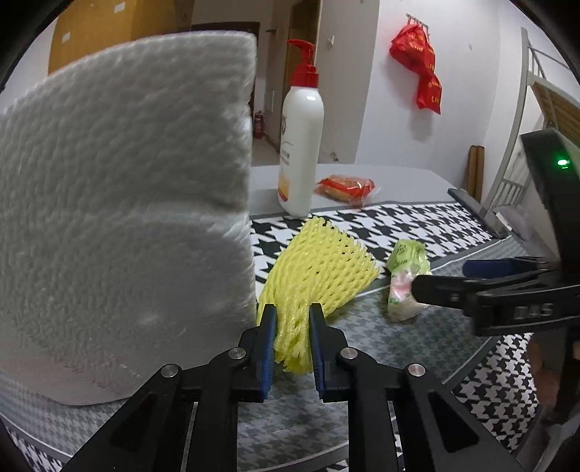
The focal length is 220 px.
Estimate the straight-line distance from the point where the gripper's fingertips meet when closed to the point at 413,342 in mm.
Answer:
107

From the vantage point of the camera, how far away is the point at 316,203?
0.289m

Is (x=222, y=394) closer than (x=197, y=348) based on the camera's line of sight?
Yes

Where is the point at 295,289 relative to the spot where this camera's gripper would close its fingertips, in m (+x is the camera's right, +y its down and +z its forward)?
(0.003, -0.013, 0.001)

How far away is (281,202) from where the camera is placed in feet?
0.859

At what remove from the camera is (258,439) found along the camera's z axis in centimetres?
9.6

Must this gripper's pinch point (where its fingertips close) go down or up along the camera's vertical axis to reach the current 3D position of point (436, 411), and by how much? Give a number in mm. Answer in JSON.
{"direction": "down", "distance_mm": 17}

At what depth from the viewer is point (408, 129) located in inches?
46.18

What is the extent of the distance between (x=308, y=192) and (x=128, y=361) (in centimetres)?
22.6

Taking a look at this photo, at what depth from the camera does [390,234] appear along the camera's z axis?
0.834 feet

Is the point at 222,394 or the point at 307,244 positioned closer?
the point at 222,394

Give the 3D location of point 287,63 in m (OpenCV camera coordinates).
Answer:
(-0.049, -2.125, 1.848)

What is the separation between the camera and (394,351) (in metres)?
0.145

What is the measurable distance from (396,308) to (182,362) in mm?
154

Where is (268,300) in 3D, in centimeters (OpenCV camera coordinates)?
(-1.3, 2.8, 12.8)

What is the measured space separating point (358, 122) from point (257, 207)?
3.950 feet

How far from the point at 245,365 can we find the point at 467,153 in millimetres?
2377

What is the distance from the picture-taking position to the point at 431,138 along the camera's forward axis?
125.8cm

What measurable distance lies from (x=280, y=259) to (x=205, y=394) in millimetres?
104

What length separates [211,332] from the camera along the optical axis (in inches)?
3.56

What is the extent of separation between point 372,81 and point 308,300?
133.1 cm

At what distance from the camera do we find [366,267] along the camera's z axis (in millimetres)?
153

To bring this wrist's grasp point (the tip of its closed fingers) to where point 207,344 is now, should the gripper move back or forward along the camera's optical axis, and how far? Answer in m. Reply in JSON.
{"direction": "back", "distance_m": 0.035}

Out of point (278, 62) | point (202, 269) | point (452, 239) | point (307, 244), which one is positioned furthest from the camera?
point (278, 62)

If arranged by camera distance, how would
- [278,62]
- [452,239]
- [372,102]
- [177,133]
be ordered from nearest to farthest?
1. [177,133]
2. [452,239]
3. [372,102]
4. [278,62]

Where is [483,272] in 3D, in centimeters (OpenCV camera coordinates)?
(18.6, 2.0, 15.6)

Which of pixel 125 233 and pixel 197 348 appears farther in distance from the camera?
pixel 197 348
